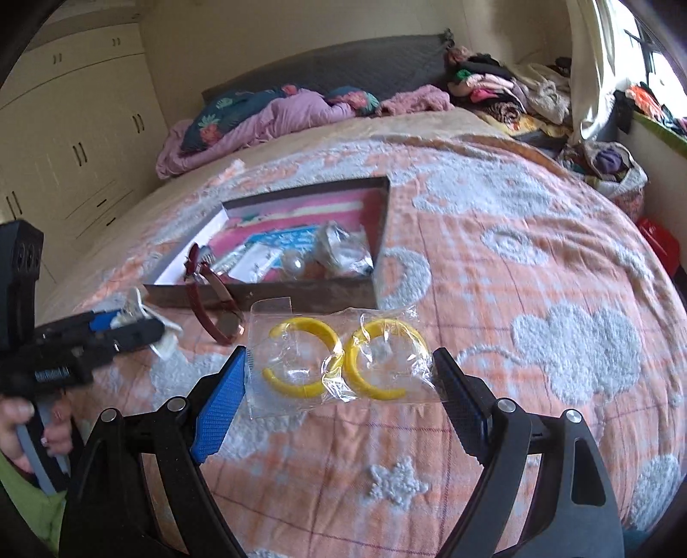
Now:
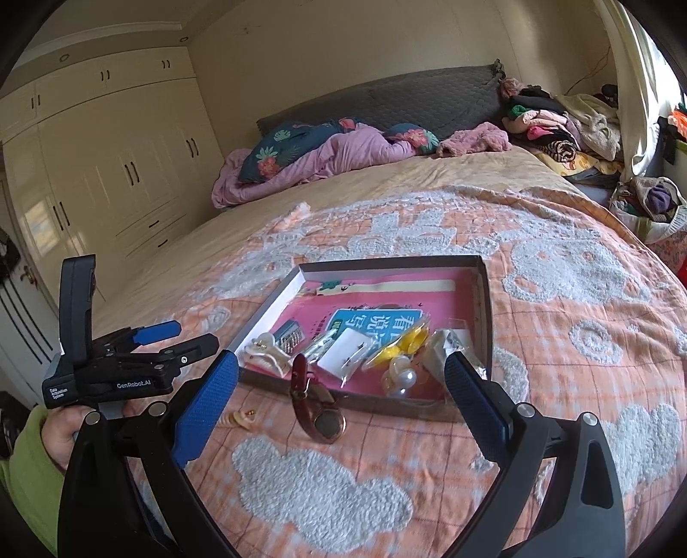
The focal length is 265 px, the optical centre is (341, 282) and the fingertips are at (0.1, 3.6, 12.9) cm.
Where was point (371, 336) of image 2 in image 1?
[276, 248]
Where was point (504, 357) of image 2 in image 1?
[405, 255]
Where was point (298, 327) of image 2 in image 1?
[213, 249]
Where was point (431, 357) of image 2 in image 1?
[320, 249]
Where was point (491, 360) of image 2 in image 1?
[387, 254]
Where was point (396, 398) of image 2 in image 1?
[282, 281]
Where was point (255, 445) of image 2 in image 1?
[169, 358]
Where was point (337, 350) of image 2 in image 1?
[246, 261]
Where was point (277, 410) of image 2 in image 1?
[189, 322]
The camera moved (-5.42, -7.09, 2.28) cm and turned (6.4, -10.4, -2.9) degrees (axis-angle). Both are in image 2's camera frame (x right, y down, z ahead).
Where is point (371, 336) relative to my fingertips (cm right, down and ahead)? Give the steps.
In image 1: (276, 248)
Lens distortion: small
Corrected for the turn = (276, 248) rotated by (-6.4, 10.4, 2.9) degrees = (327, 276)
Parallax in y = 276 − 336 = -60 px
Pixels from centre = 276 − 282 = -6 px
Depth = (focal length × move down − pixels from centre × move ahead) ÷ parallax = (265 × (-7.09) − (-6) × 2.28) ÷ (-60) = (-1878.85 − (-13.68)) ÷ (-60) = -1865.17 ÷ (-60) = 31.1 cm
Right of the camera ≈ 3.6 cm
Down from the camera ≈ 6.6 cm
Offset = (right, down, depth) − fingertips = (3.6, 6.6, 31.1) − (0.1, 3.6, 12.9) = (3.5, 3.0, 18.2) cm
Is that point where the fingertips would close? no
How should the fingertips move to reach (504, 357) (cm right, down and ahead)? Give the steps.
In image 1: (405, 255)
Lens distortion: too large to triangulate
Estimated depth ≈ 22.4 cm
Right of the camera ≈ 16.7 cm
Down from the camera ≈ 7.7 cm
Offset = (right, down, depth) − fingertips = (16.7, 7.7, 22.4) − (0.1, 3.6, 12.9) = (16.6, 4.1, 9.5) cm
Is that point where the fingertips would close? no
